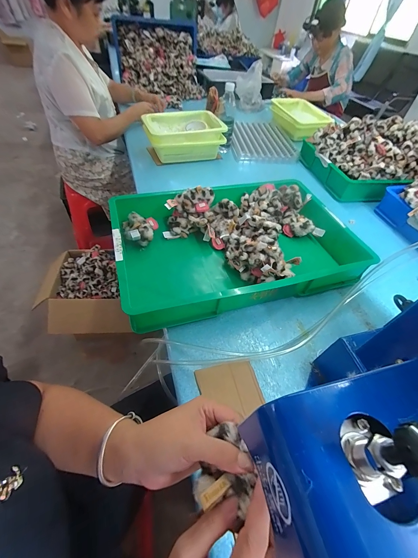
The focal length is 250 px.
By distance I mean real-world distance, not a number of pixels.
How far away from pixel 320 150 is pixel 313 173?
90mm

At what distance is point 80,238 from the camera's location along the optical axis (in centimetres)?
153.9

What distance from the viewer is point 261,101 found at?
1.48m

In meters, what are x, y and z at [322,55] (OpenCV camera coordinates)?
(0.783, -1.547, 1.700)

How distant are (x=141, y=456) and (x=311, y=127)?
4.541ft

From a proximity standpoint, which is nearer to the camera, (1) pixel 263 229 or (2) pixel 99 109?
(1) pixel 263 229

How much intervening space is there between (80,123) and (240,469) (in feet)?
4.14

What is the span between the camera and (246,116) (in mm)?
1419

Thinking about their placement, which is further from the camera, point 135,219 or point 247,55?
point 247,55

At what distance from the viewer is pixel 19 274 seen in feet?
5.18

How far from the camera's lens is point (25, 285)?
150.9cm

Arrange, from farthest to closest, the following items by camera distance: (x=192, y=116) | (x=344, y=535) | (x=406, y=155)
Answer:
1. (x=192, y=116)
2. (x=406, y=155)
3. (x=344, y=535)

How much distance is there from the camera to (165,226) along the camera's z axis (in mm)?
678

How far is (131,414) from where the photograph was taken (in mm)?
304

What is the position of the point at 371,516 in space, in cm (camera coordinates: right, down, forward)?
(6.8, 9.9, 10.3)

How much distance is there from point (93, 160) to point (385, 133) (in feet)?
3.93

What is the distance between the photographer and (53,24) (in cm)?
97.5

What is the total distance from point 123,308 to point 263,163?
896 mm

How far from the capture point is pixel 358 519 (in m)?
0.10

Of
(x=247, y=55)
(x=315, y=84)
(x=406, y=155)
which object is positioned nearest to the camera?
(x=406, y=155)

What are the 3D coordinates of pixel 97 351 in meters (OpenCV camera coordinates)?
(-0.557, 0.361, 1.224)

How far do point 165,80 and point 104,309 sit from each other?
132.4 centimetres

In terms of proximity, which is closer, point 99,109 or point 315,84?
point 99,109
